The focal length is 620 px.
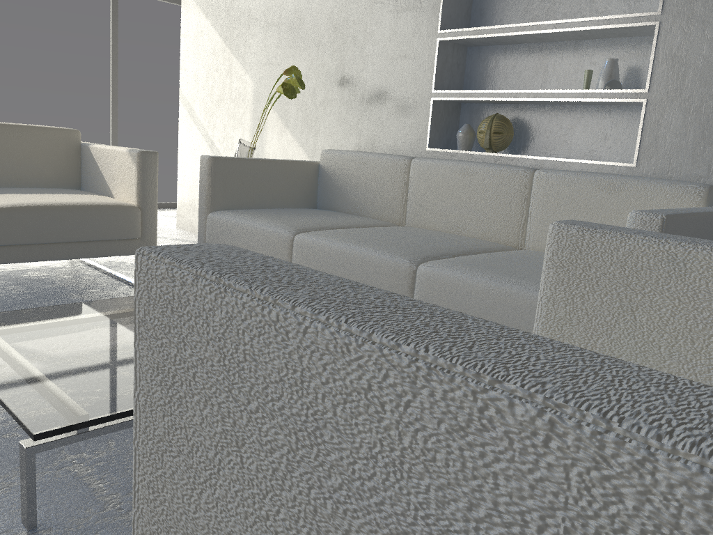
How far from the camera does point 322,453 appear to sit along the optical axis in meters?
0.34

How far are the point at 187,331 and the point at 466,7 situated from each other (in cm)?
272

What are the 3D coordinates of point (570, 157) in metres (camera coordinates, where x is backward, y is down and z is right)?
(-2.54, -0.45, 0.88)

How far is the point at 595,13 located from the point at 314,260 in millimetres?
1487

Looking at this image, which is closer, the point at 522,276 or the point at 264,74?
the point at 522,276

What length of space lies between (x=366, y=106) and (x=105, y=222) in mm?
1337

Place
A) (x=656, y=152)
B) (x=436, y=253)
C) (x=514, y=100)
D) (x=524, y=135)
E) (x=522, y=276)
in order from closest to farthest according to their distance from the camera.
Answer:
(x=522, y=276)
(x=436, y=253)
(x=656, y=152)
(x=514, y=100)
(x=524, y=135)

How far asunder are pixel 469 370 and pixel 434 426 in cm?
3

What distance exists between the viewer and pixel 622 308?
0.88 meters

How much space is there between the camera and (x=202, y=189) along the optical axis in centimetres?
261

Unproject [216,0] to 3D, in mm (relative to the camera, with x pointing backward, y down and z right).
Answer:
(-3844, -1662, -869)

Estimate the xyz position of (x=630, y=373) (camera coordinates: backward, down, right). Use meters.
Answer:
(-0.28, 0.05, 0.12)

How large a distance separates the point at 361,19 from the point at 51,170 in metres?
1.63

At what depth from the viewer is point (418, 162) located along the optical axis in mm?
2535

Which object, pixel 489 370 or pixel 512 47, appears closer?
pixel 489 370

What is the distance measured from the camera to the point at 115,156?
2706 millimetres

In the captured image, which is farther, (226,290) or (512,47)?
(512,47)

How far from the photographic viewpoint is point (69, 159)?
2.93m

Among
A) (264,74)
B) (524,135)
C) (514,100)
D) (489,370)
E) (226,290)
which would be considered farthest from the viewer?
(264,74)

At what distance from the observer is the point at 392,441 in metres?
0.30

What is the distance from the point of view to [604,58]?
2.41m

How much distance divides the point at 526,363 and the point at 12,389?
1139mm

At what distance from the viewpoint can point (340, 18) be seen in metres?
3.10
